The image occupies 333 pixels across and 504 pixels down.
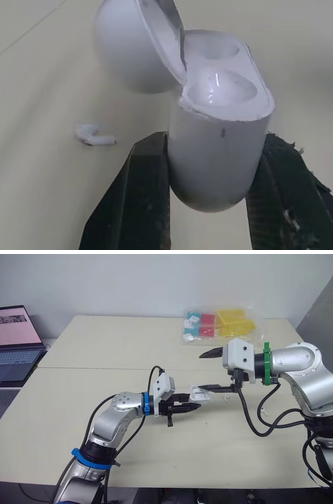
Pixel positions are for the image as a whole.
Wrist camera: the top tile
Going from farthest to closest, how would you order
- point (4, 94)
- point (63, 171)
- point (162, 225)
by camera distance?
point (4, 94) > point (63, 171) > point (162, 225)

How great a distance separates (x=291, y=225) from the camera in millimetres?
61

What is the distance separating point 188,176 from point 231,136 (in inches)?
0.55

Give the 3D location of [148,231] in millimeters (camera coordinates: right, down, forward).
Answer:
(-3, 18, 61)

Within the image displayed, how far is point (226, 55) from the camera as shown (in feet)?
0.255

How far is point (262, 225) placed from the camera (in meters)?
0.071

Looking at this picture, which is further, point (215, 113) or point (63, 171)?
point (63, 171)

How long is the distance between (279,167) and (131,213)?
3.0cm

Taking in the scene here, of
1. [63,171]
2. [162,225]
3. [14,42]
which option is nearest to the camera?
[162,225]

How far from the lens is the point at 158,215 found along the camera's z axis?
0.207 feet

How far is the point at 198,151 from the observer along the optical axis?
0.227 ft

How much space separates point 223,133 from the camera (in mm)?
66

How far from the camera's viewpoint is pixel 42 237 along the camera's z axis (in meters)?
0.202

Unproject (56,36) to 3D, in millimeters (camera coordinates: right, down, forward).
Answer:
(-121, -97, 395)

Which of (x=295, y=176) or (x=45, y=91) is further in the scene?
(x=45, y=91)

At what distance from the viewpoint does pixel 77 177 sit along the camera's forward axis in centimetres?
23.7

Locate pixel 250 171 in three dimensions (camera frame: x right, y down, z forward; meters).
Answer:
(0.017, 0.009, 0.073)

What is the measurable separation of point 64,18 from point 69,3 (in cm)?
5.1

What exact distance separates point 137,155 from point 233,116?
0.023 meters

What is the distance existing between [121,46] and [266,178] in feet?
0.123

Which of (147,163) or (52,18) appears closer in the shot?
(147,163)

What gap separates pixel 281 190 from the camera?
65mm
